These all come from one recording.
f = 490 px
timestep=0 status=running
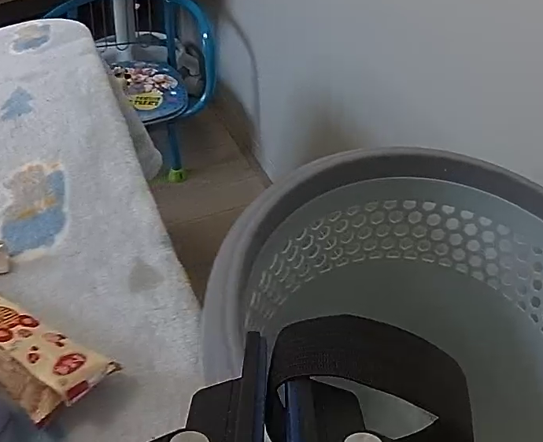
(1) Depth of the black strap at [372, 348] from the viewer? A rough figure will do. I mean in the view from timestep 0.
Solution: around 104 millimetres
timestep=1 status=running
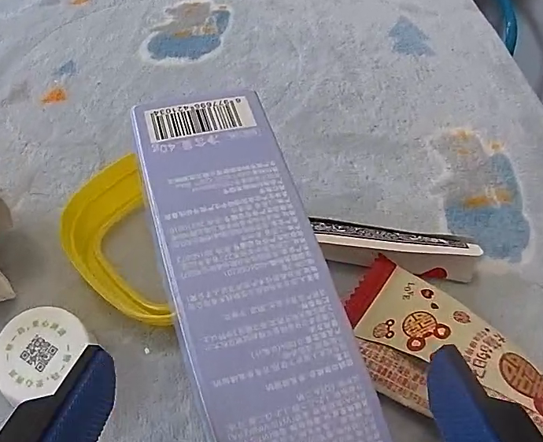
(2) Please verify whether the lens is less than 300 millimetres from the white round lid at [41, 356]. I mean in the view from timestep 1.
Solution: yes
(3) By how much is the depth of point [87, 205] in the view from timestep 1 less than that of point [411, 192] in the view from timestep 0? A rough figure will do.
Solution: 138 millimetres
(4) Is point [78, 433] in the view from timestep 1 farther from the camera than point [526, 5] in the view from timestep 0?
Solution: no
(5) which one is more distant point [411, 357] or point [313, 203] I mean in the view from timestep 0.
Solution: point [313, 203]
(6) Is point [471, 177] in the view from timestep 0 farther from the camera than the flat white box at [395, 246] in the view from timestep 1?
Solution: yes
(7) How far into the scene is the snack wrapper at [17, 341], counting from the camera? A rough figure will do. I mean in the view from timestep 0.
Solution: around 184 millimetres
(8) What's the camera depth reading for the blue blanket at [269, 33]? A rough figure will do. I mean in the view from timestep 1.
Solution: around 296 millimetres
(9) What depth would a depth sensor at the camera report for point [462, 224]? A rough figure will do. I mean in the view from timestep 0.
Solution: around 326 millimetres
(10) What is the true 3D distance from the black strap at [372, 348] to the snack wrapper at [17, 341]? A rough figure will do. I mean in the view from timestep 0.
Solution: around 156 millimetres
